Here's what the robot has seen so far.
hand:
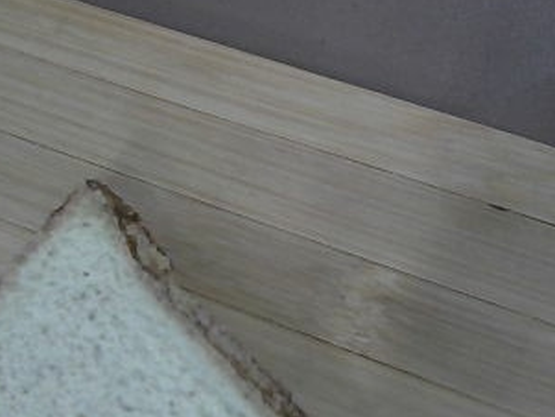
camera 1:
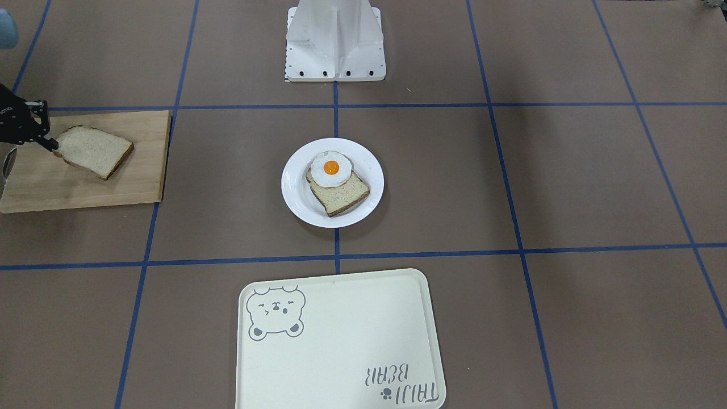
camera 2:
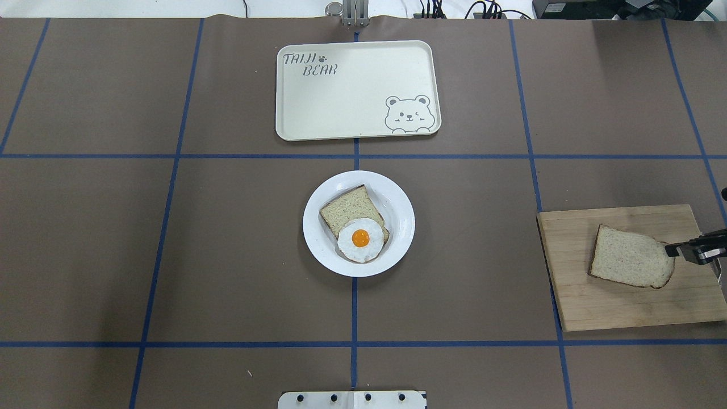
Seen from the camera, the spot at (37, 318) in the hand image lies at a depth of 174mm.
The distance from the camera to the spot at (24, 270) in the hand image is 177mm.
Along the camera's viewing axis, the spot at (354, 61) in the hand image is 241mm out.
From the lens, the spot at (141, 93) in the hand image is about 234mm away.
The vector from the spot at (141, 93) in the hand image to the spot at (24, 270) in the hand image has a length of 74mm.
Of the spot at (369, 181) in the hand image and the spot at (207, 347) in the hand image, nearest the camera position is the spot at (207, 347) in the hand image.
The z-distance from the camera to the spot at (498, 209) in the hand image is 209mm.
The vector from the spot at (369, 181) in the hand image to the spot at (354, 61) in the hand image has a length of 43mm.
